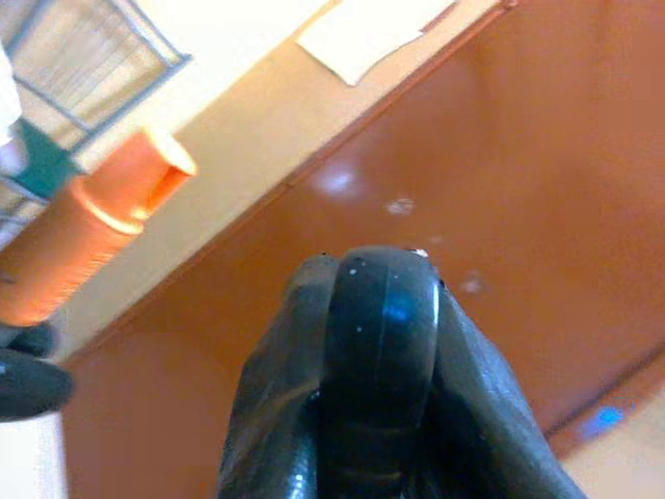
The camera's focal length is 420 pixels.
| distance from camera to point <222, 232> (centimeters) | 112 |
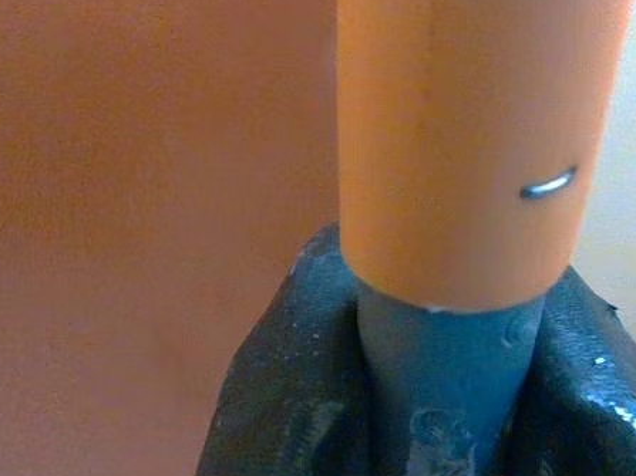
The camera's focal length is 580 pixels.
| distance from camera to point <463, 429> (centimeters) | 7 |
